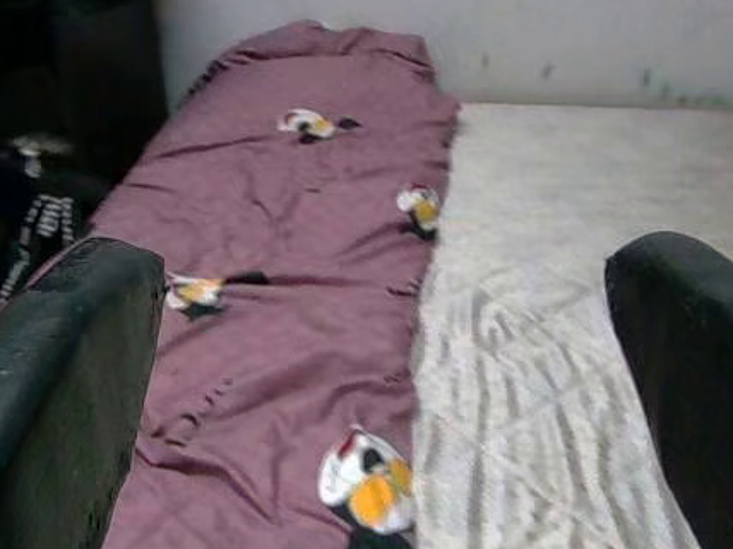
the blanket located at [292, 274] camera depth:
75.3 cm.
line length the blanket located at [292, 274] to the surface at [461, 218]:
26.4 cm.
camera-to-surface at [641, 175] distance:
101.0 cm.
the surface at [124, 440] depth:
8.7 cm.
